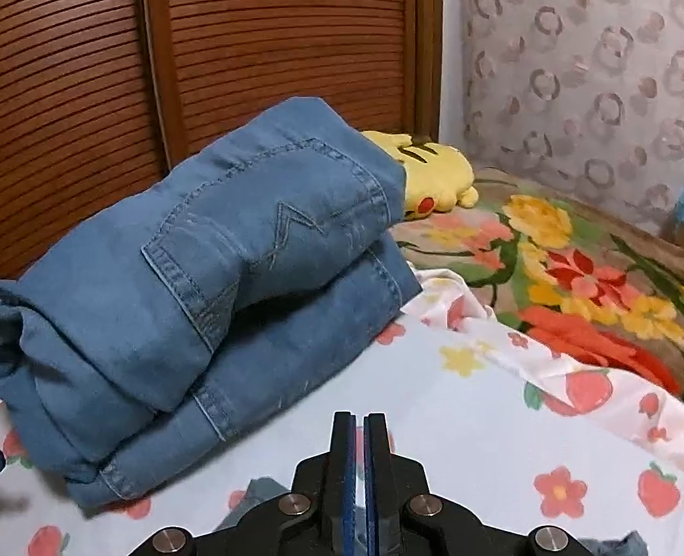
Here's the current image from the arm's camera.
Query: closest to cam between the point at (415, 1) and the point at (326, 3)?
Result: point at (326, 3)
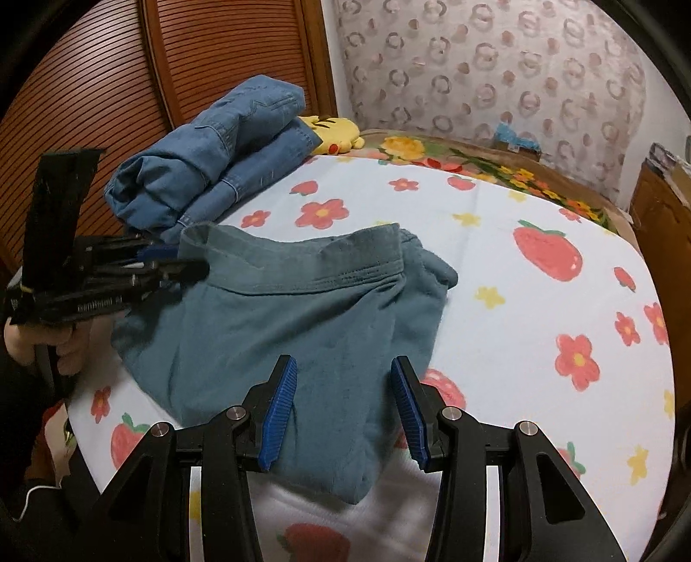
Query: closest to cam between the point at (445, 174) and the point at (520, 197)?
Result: point at (520, 197)
